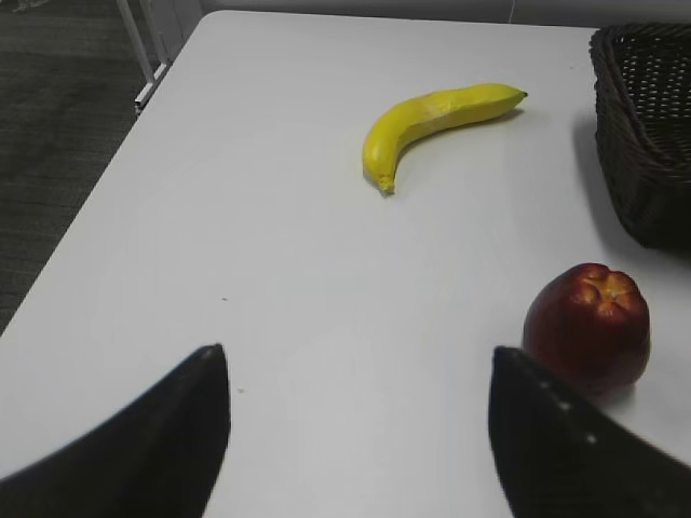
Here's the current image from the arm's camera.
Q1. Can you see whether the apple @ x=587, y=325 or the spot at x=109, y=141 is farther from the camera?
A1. spot at x=109, y=141

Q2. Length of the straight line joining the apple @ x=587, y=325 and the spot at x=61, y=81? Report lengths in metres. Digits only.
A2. 1.954

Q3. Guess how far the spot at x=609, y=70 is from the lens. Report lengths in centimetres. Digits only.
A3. 43.2

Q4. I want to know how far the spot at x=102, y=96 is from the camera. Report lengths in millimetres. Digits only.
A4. 1750

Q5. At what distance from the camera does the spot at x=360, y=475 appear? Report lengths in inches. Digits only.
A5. 12.7

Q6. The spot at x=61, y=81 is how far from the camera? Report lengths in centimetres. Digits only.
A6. 180.3

